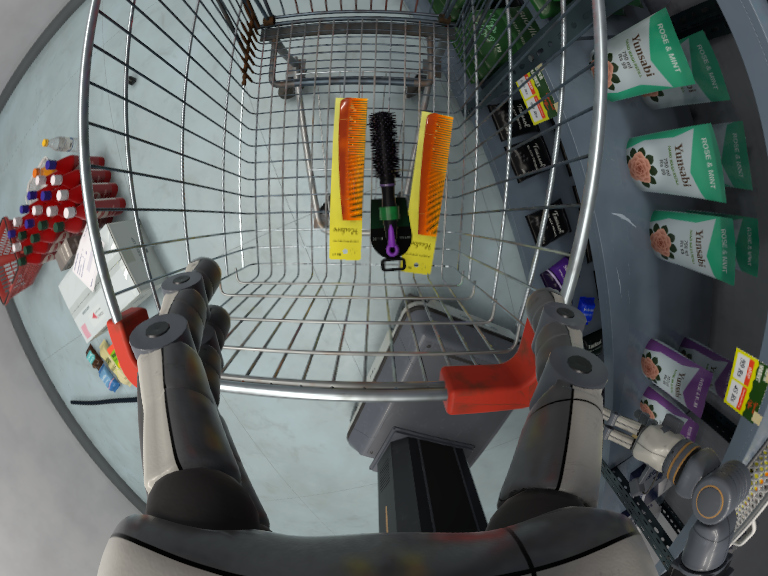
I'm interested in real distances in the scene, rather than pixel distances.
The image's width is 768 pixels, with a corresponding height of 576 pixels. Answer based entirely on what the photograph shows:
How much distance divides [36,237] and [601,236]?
1743mm

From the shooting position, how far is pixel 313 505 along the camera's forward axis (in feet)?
4.387

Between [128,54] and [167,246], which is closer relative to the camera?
[128,54]

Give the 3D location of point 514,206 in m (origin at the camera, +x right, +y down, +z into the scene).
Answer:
(0.400, -0.250, 0.883)

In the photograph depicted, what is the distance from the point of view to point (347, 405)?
115.3 cm

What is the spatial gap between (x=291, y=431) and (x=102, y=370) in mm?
1029

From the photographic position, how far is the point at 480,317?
1069mm

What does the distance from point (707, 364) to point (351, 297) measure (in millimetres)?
885

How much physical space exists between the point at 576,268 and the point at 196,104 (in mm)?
1193

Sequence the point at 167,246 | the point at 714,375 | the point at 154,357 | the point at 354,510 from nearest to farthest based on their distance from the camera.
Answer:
the point at 154,357
the point at 714,375
the point at 167,246
the point at 354,510

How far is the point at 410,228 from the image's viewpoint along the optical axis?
0.497 meters

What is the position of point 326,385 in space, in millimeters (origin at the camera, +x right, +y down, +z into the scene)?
(-42, 72, 221)

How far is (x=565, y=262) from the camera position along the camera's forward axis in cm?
90.9

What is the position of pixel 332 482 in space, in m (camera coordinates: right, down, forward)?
(-0.245, 0.925, 1.282)

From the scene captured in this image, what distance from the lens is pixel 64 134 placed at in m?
0.780

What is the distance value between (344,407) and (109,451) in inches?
67.85

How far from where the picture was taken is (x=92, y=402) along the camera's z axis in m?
1.134

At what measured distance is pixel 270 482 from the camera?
1284mm

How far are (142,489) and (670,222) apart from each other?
111.11 inches

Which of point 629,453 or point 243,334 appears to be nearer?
point 629,453

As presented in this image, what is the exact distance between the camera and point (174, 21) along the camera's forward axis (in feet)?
2.325

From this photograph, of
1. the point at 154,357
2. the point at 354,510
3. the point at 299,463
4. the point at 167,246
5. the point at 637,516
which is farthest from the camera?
the point at 354,510

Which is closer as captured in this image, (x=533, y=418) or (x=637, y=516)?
(x=533, y=418)
